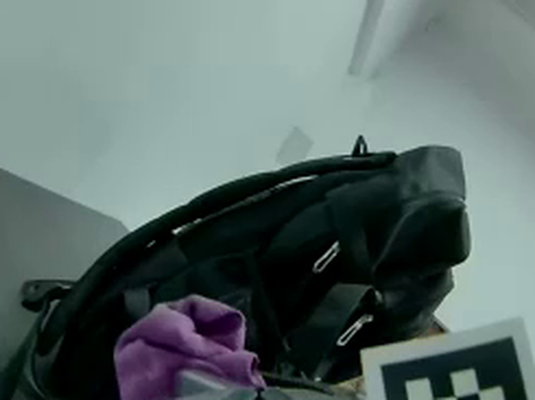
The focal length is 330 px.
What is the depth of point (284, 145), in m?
1.772
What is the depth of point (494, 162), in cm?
180.3
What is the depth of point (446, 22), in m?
1.950
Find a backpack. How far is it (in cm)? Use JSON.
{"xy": [337, 254], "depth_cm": 28.0}
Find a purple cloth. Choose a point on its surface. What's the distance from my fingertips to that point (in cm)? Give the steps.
Where the fingertips would meet: at (278, 383), depth ≈ 11.0 cm
Purple cloth: at (197, 335), depth ≈ 20.1 cm
Forward = object depth − fingertip depth = 20.1 − 11.0 = 9.1 cm
Right of the fingertips ≈ -4.4 cm
Down from the fingertips ≈ 1.2 cm
Total distance = √(forward² + right² + down²) = √(9.1² + (-4.4)² + 1.2²) = 10.2 cm
